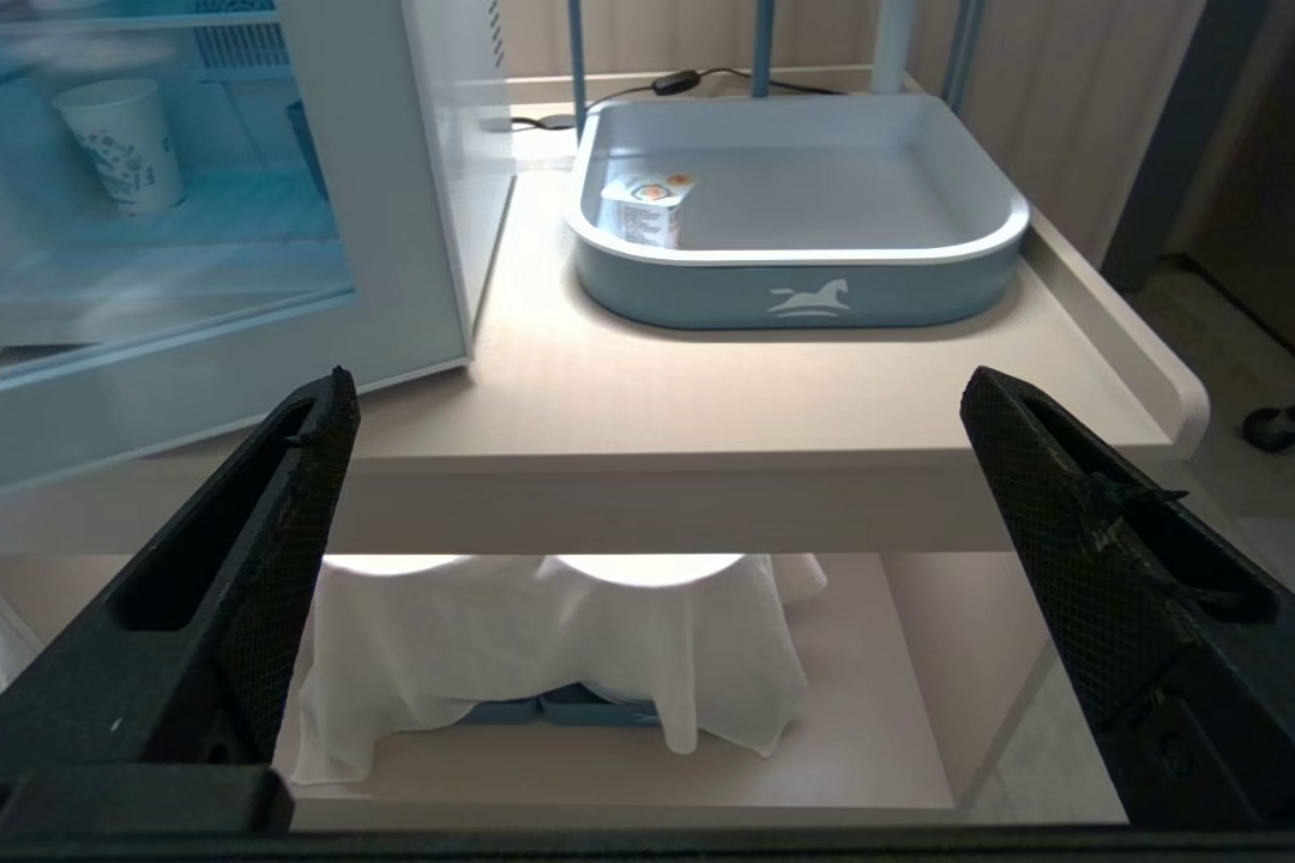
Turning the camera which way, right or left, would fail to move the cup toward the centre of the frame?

Right.

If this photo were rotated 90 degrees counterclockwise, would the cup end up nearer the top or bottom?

Bottom.

